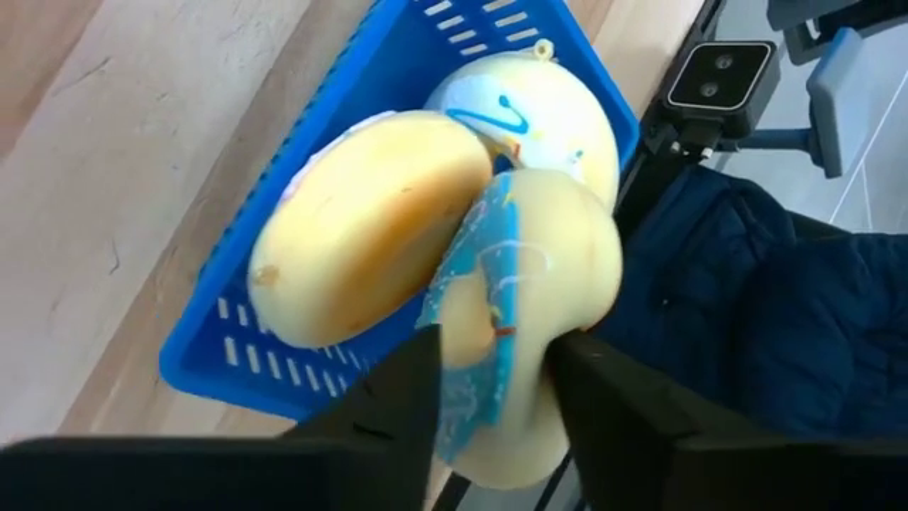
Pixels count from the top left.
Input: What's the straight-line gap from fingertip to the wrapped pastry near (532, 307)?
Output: 2.1 cm.
